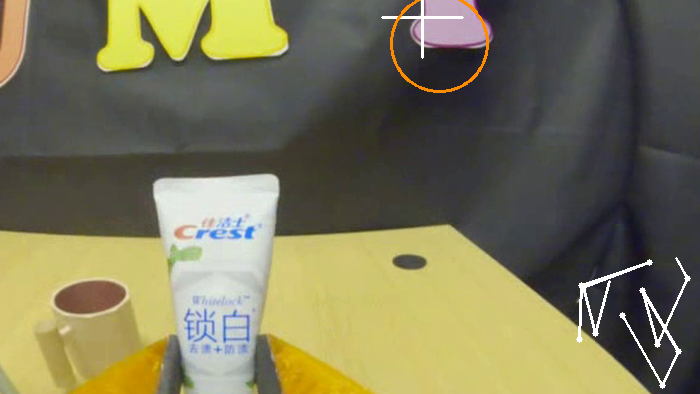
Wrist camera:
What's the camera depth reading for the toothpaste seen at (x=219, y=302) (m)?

0.116

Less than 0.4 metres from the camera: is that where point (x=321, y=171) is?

nope

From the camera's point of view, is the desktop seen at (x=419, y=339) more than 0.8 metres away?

nope

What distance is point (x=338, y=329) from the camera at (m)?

0.441

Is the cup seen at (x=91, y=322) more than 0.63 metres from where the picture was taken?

nope

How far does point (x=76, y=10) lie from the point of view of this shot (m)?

0.525

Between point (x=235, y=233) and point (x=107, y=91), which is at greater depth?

point (x=107, y=91)

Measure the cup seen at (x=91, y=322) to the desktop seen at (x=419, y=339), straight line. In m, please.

0.343

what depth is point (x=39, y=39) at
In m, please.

0.521

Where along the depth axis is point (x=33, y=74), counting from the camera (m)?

0.532

